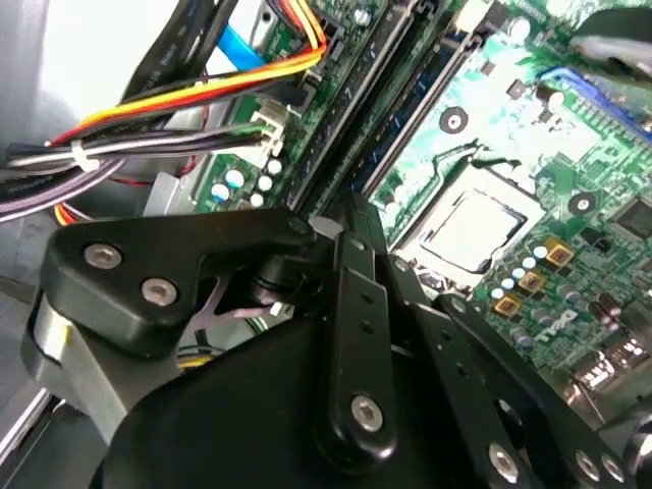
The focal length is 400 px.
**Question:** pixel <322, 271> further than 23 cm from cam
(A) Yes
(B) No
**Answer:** B

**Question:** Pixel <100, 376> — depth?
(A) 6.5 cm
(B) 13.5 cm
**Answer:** A

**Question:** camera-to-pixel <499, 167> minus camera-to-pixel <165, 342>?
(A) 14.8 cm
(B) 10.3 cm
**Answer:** B

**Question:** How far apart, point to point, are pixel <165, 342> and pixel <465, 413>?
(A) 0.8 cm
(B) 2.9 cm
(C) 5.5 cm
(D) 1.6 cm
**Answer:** C

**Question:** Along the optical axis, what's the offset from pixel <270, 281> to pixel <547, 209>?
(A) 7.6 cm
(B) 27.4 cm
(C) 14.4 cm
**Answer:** A

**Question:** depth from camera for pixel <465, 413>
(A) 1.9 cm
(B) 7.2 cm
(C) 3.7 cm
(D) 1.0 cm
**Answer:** B

